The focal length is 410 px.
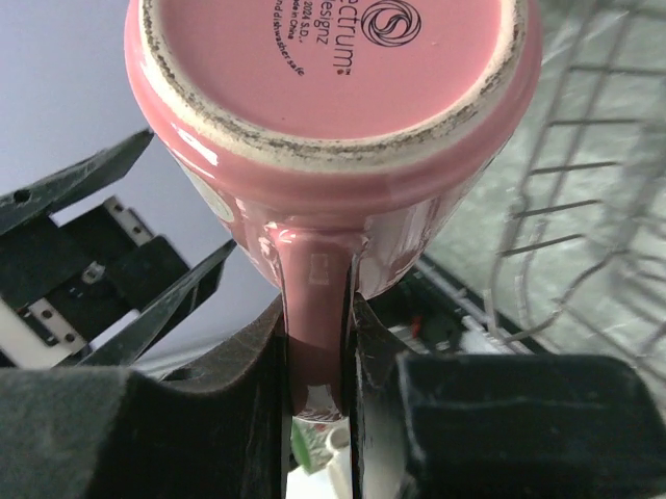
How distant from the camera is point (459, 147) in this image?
0.077m

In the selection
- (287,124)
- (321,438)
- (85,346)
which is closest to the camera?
(287,124)

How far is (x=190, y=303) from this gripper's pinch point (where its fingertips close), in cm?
17.3

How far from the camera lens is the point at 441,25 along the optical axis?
0.084m

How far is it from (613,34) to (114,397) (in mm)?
352

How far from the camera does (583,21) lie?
290 mm

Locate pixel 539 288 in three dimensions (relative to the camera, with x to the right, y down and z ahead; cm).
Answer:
(17.6, 3.7, 36.1)

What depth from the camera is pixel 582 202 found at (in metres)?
0.291

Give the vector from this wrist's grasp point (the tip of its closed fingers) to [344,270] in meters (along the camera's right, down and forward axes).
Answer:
(0.004, -0.012, -0.060)

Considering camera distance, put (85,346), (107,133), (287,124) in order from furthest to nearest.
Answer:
(107,133)
(85,346)
(287,124)

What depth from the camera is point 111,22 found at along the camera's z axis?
49.3cm

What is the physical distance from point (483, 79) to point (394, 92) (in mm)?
18

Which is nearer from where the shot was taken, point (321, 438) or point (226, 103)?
point (226, 103)

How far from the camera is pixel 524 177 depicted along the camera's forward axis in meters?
0.352

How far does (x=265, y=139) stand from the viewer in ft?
0.241

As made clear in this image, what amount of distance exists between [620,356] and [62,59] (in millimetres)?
655

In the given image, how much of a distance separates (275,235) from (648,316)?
30.8 cm

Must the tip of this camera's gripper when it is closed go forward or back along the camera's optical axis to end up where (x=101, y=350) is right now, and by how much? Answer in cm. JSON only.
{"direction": "forward", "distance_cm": 10.0}

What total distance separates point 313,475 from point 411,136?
0.761 m

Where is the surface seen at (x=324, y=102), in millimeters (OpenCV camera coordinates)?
(-3, -27, 77)

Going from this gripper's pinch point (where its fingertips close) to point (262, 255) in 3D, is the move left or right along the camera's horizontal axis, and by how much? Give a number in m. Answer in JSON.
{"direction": "left", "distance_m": 0.018}

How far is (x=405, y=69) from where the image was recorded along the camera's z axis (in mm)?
80

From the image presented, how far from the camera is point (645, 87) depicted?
0.863ft

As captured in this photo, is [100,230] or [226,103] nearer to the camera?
[226,103]

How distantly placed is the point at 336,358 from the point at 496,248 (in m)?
0.330

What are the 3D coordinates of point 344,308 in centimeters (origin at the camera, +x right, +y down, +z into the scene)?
(0.1, 1.4, 9.6)
